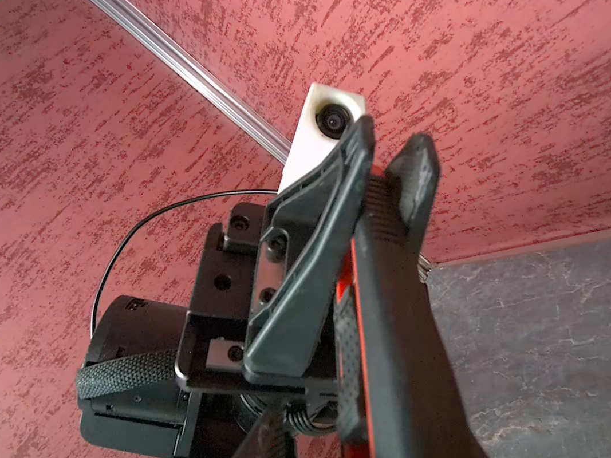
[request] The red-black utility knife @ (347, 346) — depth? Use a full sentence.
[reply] The red-black utility knife @ (347, 346) is at a depth of 9.1 cm.
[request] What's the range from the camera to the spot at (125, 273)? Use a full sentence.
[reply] Looking through the camera, the spot at (125, 273) is about 71.8 cm away.
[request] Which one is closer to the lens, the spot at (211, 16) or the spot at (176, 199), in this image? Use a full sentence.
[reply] Between the spot at (176, 199) and the spot at (211, 16), the nearer to the camera turns out to be the spot at (211, 16).
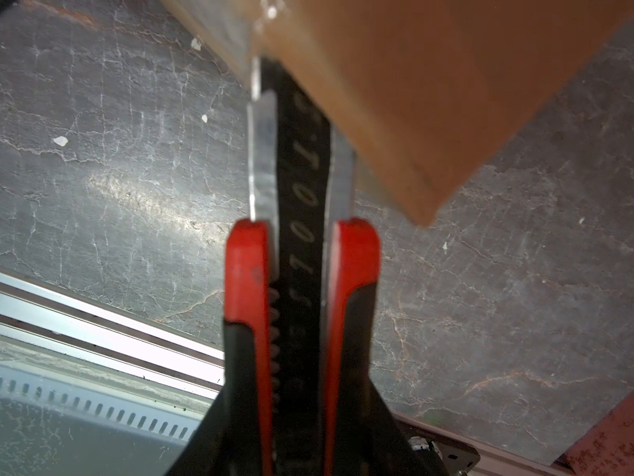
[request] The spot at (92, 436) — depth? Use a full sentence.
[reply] The spot at (92, 436) is at a depth of 26.4 cm.
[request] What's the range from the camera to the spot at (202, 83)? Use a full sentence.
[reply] Looking through the camera, the spot at (202, 83) is about 17.8 cm away.
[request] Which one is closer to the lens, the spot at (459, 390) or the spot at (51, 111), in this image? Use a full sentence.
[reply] Between the spot at (51, 111) and the spot at (459, 390), the nearer to the camera turns out to be the spot at (51, 111).
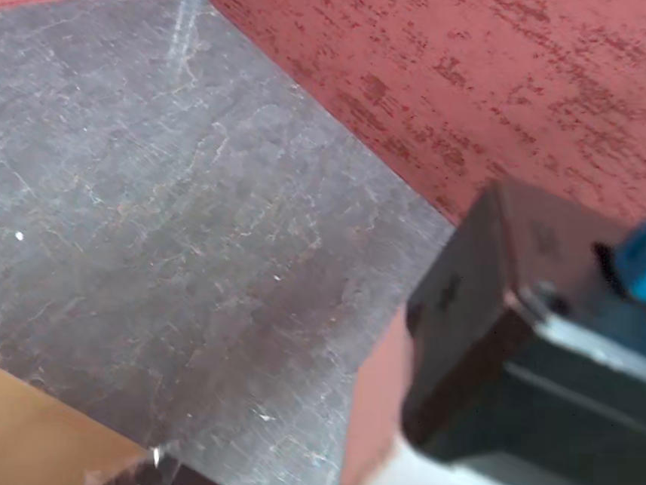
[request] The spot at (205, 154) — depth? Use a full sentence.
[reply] The spot at (205, 154) is at a depth of 55.8 cm.
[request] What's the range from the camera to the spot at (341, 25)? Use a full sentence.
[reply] Looking through the camera, the spot at (341, 25) is about 74.2 cm away.
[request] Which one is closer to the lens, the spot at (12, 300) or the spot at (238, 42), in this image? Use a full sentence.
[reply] Between the spot at (238, 42) and the spot at (12, 300), the nearer to the camera turns out to be the spot at (12, 300).
